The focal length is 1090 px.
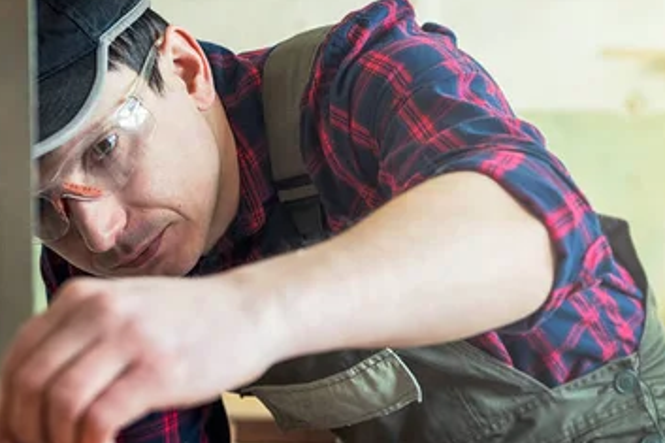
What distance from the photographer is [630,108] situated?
3.03m

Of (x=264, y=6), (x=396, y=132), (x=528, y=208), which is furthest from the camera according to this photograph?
(x=264, y=6)

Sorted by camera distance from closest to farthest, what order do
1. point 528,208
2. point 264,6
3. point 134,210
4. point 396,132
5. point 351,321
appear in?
point 351,321
point 528,208
point 396,132
point 134,210
point 264,6

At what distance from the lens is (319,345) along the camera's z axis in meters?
0.76

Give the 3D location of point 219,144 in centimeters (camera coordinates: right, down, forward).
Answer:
(-15, -10, 145)

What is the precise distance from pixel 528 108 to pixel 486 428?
1709mm

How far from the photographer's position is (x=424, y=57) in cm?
119

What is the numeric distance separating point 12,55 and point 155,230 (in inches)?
21.5

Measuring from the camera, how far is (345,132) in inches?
50.6

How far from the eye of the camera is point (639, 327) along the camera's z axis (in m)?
1.47

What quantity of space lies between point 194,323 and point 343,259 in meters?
0.14

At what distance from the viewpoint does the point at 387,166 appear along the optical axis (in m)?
1.13

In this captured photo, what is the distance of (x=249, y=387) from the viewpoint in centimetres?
150

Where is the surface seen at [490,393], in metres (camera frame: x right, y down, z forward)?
(0.20, 0.22, 1.39)

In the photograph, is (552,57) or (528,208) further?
(552,57)

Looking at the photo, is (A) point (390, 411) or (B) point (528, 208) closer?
(B) point (528, 208)

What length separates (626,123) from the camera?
9.94 feet

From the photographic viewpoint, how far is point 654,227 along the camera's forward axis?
302 centimetres

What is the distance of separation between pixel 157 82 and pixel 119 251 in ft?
0.73

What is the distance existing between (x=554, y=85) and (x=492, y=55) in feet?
0.62

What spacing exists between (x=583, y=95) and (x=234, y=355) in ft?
8.11

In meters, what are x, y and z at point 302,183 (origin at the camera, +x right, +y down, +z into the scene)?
(-0.04, -0.05, 1.41)

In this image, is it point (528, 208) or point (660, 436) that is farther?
point (660, 436)
